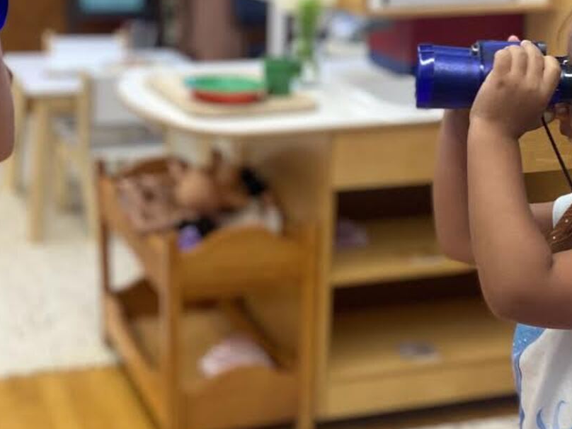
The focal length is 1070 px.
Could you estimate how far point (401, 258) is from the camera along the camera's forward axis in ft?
7.65

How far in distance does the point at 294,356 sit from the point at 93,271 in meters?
1.10

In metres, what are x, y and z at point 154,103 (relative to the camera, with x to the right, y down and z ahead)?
(-0.27, -0.23, 2.21)

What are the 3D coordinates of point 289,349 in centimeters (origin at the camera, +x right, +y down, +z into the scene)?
(1, 30, 236)

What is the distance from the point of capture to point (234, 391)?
86.7 inches

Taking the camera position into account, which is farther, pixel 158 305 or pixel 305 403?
pixel 158 305

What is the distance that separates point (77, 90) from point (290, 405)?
162 centimetres

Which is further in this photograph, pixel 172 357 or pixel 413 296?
pixel 413 296

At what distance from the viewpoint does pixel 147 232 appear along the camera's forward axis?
223 centimetres

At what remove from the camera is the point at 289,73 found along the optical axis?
2.28m

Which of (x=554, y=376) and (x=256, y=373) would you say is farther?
(x=256, y=373)

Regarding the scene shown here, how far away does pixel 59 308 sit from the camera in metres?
2.97

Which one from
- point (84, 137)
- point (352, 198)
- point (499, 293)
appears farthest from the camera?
point (84, 137)

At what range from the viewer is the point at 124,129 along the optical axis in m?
3.50

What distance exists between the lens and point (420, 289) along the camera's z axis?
2693 millimetres

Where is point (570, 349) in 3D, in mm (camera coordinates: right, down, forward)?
(255, 121, 964)

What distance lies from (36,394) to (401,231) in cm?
93

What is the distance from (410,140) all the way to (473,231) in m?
1.32

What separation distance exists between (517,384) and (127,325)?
1.65 m

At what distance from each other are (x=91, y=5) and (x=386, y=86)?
11.7 ft

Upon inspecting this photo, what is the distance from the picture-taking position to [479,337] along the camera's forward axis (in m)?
2.48

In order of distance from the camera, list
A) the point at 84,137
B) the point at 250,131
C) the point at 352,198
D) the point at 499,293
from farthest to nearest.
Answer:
the point at 84,137 > the point at 352,198 > the point at 250,131 > the point at 499,293

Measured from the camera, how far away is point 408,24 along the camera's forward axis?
2335 millimetres
